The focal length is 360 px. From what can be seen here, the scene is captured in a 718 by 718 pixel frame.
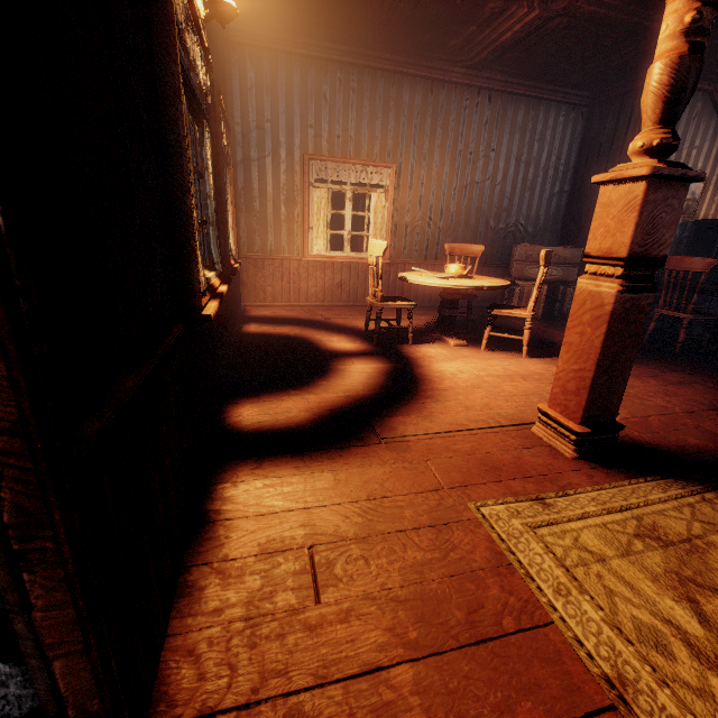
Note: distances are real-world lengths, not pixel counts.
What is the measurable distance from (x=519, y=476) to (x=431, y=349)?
242 centimetres

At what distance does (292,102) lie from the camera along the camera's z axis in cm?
555

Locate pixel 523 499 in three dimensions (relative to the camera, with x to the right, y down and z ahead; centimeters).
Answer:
(84, 72, 184)

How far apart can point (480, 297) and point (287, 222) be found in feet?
13.5

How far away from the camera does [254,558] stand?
1456 millimetres

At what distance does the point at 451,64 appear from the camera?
5.81 meters

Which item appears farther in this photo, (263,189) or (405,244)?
(405,244)

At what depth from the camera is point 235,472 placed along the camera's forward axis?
6.43ft

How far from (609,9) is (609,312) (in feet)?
15.6

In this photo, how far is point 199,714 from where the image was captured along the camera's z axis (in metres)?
0.98

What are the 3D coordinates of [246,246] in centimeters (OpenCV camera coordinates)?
(-190, -190, 604)

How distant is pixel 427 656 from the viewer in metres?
1.14

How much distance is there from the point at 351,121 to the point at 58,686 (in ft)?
22.5

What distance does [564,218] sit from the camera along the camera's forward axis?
24.2 ft

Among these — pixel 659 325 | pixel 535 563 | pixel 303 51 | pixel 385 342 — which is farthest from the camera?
pixel 659 325

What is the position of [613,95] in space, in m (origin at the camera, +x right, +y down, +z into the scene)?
(4.39, -4.54, 6.20)

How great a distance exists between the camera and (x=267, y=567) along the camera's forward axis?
1.42m

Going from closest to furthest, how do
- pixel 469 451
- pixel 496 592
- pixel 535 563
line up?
pixel 496 592
pixel 535 563
pixel 469 451

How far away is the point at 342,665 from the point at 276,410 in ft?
5.77

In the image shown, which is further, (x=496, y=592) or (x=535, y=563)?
(x=535, y=563)

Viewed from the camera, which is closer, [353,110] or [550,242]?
[353,110]

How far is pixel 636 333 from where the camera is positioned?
209cm

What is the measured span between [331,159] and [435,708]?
6484 millimetres
